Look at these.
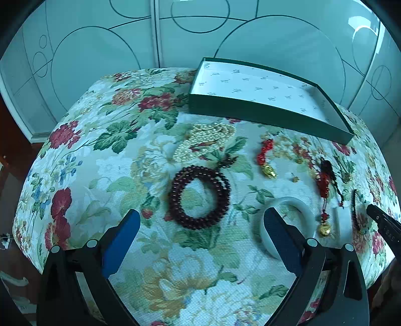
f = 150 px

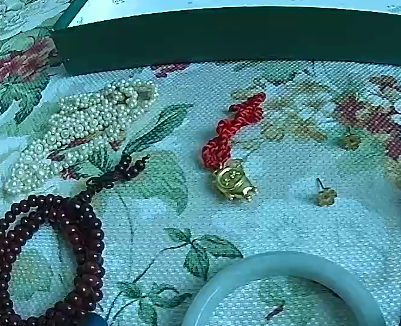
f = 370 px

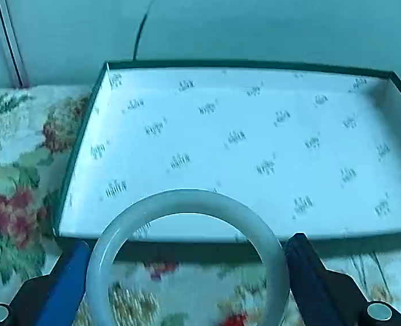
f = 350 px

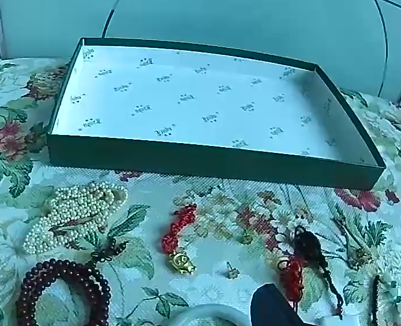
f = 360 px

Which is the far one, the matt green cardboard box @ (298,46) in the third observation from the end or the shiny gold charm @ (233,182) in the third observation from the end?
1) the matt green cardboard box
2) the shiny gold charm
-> 1
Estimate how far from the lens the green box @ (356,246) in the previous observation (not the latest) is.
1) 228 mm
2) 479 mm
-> 1
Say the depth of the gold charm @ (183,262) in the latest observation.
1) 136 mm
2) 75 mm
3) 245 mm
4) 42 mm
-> 3
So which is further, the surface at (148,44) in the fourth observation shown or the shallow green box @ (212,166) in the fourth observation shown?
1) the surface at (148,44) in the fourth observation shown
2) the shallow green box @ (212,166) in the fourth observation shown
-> 1
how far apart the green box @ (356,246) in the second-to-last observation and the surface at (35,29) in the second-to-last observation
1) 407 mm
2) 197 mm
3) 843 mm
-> 1
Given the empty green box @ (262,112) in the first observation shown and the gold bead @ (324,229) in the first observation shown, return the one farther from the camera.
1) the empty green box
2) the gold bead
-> 1
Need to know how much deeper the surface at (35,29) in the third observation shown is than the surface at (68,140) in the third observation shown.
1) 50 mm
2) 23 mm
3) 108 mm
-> 1
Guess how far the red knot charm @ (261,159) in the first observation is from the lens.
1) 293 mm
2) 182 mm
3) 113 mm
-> 2
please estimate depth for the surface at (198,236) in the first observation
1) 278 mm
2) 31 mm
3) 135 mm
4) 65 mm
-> 3
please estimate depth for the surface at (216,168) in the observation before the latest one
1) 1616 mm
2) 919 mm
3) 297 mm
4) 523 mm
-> 3
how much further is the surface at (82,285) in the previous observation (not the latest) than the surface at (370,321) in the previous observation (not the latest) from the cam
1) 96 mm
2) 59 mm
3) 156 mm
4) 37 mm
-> 4
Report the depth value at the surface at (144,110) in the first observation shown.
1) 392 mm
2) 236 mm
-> 2
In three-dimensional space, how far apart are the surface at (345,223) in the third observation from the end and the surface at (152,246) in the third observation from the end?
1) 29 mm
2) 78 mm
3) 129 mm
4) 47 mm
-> 2
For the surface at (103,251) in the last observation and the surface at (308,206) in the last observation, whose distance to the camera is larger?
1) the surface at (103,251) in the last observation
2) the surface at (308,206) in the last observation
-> 2
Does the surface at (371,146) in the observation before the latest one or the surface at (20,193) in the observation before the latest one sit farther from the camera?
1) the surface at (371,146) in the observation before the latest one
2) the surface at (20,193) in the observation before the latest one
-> 1
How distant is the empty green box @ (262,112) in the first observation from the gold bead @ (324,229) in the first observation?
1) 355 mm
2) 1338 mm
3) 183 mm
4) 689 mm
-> 3
